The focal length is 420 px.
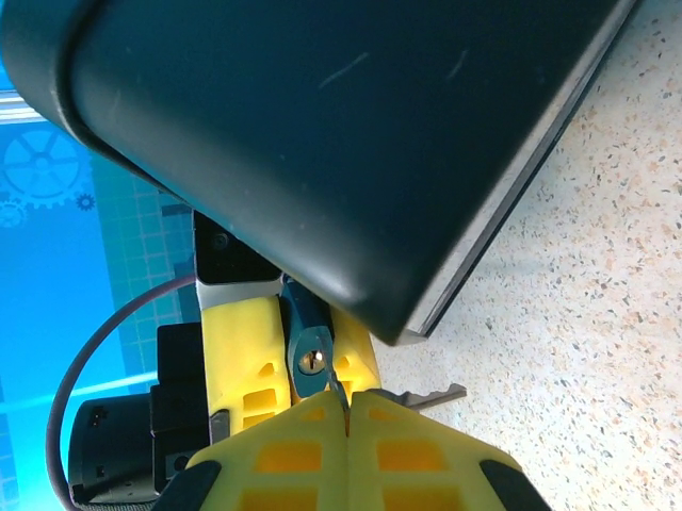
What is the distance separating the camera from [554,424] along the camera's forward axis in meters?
0.244

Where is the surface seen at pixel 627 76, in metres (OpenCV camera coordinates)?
(0.114, -0.074, 0.165)

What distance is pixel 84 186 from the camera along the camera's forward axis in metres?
0.736

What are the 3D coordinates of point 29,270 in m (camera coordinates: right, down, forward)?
(-0.540, 0.019, 0.711)

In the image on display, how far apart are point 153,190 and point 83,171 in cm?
12.2

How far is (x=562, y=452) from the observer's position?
24.1 cm

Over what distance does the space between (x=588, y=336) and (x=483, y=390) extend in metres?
0.129

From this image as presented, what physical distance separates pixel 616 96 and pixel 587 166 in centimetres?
3.2

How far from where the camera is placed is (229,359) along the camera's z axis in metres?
0.124

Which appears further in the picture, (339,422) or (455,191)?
(339,422)

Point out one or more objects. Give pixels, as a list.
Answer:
- key (426, 397)

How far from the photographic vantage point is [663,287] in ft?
0.542

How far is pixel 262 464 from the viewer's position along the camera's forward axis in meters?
0.066

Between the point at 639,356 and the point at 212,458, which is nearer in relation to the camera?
the point at 212,458

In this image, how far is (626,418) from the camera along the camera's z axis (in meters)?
0.193

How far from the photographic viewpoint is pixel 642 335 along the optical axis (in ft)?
0.583

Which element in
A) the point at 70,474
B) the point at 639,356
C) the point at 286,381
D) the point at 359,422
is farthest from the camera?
the point at 70,474

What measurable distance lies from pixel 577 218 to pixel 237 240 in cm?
16.6
